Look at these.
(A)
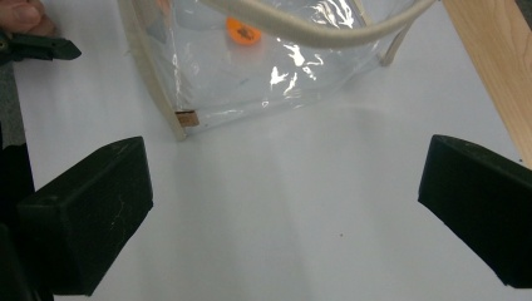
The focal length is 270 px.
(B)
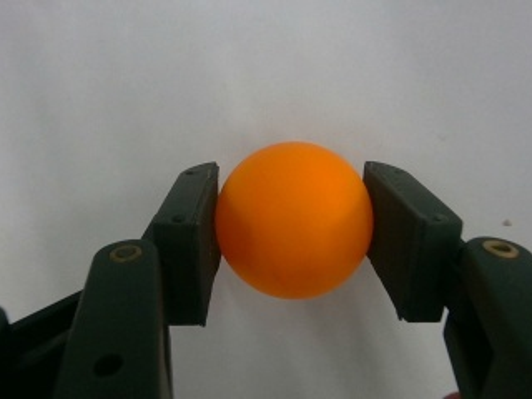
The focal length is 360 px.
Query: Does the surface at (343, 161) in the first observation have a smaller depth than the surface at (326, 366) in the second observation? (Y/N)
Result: N.
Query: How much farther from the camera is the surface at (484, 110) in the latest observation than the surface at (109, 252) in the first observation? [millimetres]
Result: 53 mm.
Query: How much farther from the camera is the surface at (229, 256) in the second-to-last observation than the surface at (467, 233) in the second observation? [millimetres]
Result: 156 mm.
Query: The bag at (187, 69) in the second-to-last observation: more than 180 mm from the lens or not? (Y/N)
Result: Y.
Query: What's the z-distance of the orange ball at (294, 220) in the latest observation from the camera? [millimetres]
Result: About 82 mm.
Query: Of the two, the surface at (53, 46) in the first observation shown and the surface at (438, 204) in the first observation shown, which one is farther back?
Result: The surface at (53, 46) in the first observation shown.
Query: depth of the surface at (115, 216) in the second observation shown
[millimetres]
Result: About 119 mm.
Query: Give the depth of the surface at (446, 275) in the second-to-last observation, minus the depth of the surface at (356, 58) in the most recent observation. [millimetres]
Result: 144 mm.
